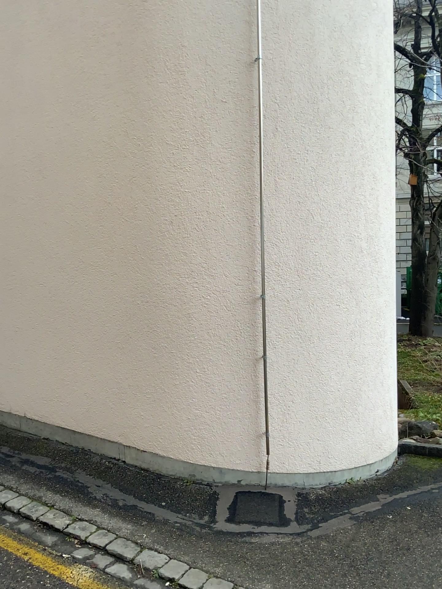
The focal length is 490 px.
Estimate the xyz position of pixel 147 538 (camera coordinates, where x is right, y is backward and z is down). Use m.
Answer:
(-0.41, -2.77, 1.42)

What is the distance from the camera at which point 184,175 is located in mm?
3217

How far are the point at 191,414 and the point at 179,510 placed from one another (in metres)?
0.61

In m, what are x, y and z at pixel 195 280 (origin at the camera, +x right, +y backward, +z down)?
(-0.16, -3.25, -0.05)

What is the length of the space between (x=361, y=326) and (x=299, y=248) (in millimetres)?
803

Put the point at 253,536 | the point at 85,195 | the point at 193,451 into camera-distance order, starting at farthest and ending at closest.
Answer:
1. the point at 85,195
2. the point at 193,451
3. the point at 253,536

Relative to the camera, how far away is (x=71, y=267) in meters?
3.71

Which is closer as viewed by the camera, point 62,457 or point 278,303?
point 278,303

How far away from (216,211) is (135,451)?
1813mm

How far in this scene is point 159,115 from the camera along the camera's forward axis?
3.22 m

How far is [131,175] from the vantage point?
3359 millimetres

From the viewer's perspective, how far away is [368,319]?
11.9ft

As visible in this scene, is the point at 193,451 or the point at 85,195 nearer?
the point at 193,451

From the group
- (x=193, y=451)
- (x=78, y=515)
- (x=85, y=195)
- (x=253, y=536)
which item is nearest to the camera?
(x=253, y=536)

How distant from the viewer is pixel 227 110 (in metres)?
3.14

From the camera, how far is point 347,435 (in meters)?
3.52

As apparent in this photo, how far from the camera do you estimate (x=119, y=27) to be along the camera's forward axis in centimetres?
330

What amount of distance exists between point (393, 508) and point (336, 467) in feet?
1.67

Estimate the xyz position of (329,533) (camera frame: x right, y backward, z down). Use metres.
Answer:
(0.62, -2.79, 1.40)

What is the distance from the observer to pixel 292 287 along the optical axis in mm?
3248

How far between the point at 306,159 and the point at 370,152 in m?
0.63

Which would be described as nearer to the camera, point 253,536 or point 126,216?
point 253,536

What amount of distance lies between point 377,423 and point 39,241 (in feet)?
9.78
